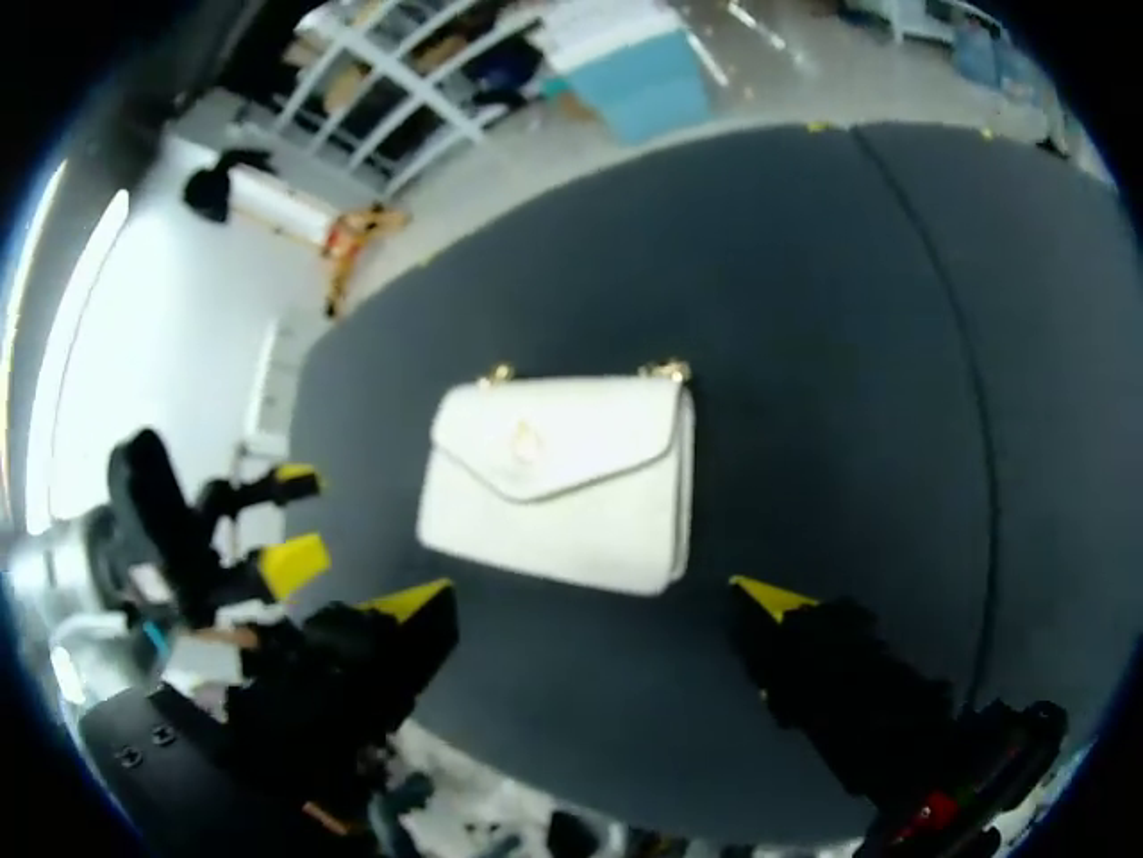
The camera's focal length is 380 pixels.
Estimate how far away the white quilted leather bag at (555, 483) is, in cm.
25.2
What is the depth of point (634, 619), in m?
0.260
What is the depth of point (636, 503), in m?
0.216
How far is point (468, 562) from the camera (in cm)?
35.0
